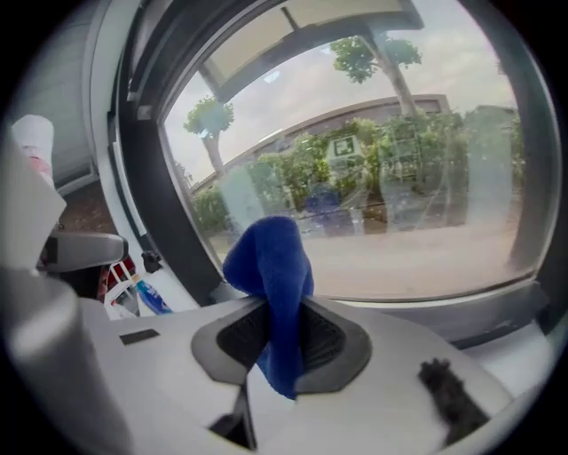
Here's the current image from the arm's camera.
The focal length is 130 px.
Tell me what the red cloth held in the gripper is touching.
The held cloth is blue, not red.

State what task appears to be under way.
The gripper seems to be wiping the window with a cloth.

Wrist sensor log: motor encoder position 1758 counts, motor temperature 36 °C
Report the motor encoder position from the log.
The motor encoder position is 1758 counts.

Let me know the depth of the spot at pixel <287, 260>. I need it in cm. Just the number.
9.6

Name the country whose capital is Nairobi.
Nairobi is the capital of Kenya.

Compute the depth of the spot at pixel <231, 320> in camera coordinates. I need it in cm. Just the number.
6.2

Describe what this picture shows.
A fisheye view shows a gripper holding a blue cloth in front of a large dark-framed window, with a hedge, trees and a low building outside.

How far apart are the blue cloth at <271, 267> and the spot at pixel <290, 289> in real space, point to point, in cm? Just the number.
2.1

